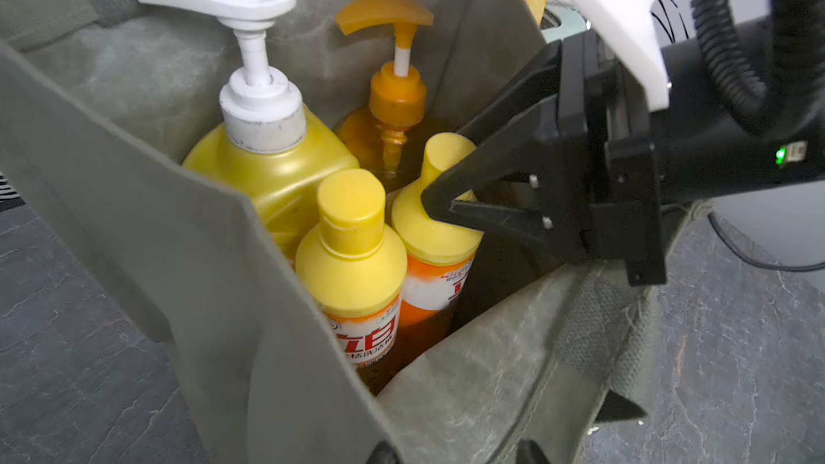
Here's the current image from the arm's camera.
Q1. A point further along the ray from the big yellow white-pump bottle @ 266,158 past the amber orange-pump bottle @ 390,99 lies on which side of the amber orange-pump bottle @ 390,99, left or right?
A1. right

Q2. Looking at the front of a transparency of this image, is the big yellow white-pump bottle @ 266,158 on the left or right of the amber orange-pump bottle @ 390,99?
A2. left

